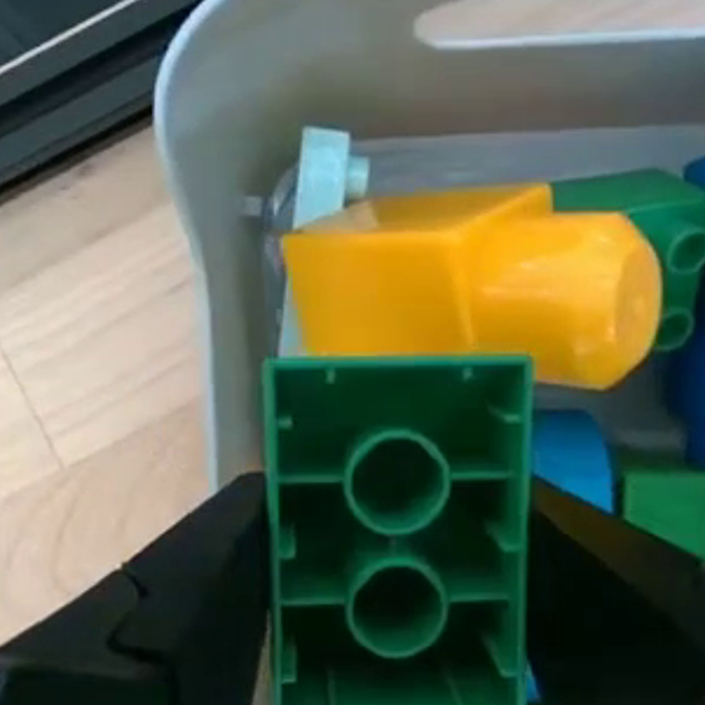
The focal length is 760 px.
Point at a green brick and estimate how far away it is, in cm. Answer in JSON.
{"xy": [397, 542], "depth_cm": 9.5}
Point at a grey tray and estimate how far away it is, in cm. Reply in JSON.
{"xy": [235, 76], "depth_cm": 11.7}
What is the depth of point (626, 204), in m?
0.134
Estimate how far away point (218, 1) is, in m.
0.103
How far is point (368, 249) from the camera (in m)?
0.120
